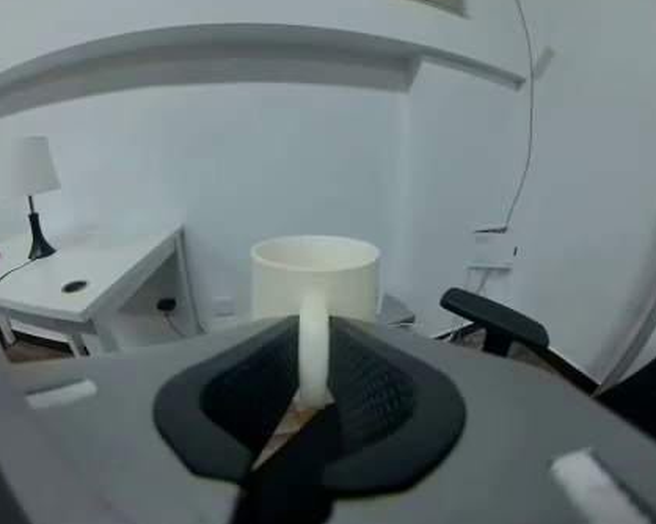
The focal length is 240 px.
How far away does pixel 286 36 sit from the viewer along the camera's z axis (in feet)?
1.81

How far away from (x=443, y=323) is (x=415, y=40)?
1.32 m

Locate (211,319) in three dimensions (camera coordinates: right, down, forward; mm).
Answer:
(-514, 273, 1010)

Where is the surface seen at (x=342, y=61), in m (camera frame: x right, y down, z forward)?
(0.065, -0.738, 0.681)

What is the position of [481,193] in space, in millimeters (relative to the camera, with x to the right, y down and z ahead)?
(722, -287, 972)

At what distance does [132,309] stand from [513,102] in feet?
6.74

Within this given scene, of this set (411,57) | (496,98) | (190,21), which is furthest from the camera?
(496,98)

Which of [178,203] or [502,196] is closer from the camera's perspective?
[178,203]

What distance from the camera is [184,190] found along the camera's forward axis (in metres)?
0.76

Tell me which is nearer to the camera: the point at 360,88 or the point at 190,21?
the point at 190,21

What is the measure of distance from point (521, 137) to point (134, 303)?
6.460 ft

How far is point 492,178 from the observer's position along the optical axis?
37.37 inches

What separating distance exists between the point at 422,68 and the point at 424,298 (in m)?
1.03

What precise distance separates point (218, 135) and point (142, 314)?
0.86 metres

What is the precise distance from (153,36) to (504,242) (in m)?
1.72

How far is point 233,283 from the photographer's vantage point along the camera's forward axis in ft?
3.15

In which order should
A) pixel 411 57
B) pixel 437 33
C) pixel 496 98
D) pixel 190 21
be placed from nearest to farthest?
pixel 190 21 < pixel 437 33 < pixel 411 57 < pixel 496 98

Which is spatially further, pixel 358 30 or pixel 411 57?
pixel 411 57

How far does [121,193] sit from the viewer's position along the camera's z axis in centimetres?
70.3

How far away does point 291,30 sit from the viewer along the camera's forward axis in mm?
518

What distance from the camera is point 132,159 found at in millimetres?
662

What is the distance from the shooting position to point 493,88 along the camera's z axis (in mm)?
779

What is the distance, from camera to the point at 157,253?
63.1 cm
